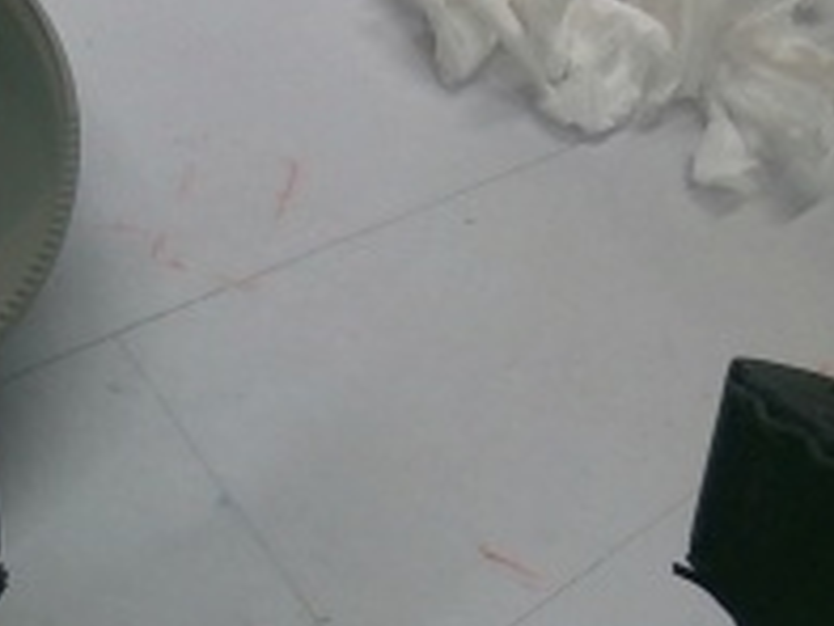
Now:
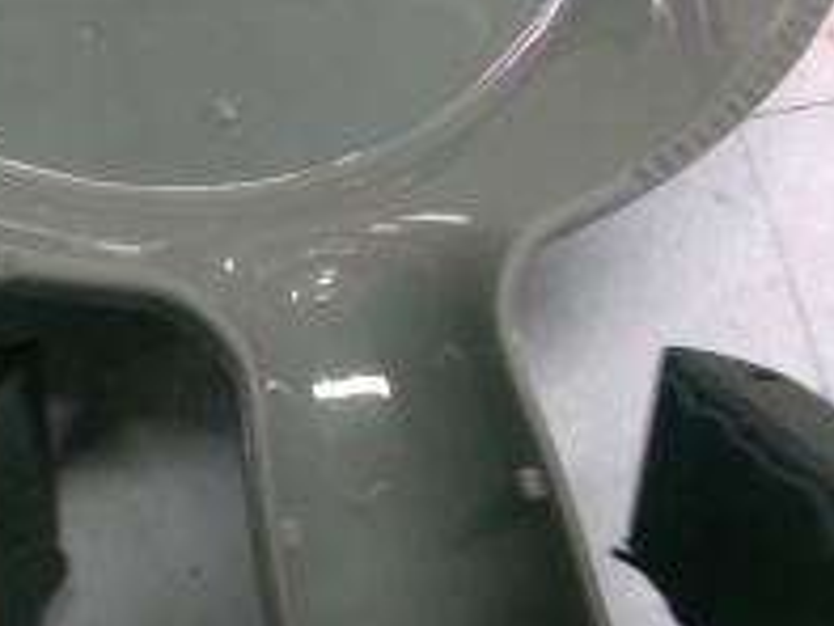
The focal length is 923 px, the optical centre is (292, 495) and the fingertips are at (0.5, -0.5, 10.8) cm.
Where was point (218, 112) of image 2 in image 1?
out of view
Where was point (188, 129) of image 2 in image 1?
out of view
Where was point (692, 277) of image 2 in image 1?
[102, 446]
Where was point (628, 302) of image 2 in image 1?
[53, 476]
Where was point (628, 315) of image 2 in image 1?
[55, 485]
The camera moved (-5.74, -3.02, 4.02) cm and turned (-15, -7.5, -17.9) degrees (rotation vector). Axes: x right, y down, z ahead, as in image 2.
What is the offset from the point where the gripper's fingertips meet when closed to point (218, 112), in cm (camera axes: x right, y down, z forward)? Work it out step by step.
Match in image 1: out of view, so can't triangulate
Depth by eye ~ 10.7 cm
Right of the camera = (x - centre x) * depth / focal length = (218 - 292) * 10.7 / 923 = -0.9 cm
Down from the camera = (y - centre y) * depth / focal length = (112 - 495) * 10.7 / 923 = -4.4 cm
Offset = (right, down, depth) - fingertips = (-0.9, -4.4, 10.7) - (0.5, -0.5, 10.8) = (-1.4, -3.9, -0.1) cm
Between the fingers? no
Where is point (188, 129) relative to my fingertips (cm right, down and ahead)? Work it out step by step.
Match in image 1: out of view, so can't triangulate
Depth by eye ~ 10.6 cm
Right of the camera = (x - centre x) * depth / focal length = (188 - 292) * 10.6 / 923 = -1.2 cm
Down from the camera = (y - centre y) * depth / focal length = (129 - 495) * 10.6 / 923 = -4.2 cm
Offset = (right, down, depth) - fingertips = (-1.2, -4.2, 10.6) - (0.5, -0.5, 10.8) = (-1.7, -3.7, -0.2) cm
Between the fingers? no
